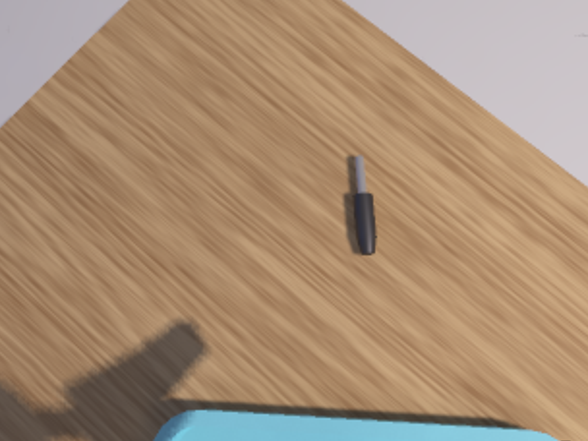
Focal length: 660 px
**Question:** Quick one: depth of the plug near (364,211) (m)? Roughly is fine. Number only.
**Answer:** 0.28

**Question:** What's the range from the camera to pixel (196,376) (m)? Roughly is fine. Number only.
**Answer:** 0.27

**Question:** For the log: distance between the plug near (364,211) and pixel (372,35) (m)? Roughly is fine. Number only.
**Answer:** 0.09

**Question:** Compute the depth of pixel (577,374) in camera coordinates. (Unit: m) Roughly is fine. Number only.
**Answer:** 0.26

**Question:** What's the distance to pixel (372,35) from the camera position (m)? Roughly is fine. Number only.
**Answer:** 0.31

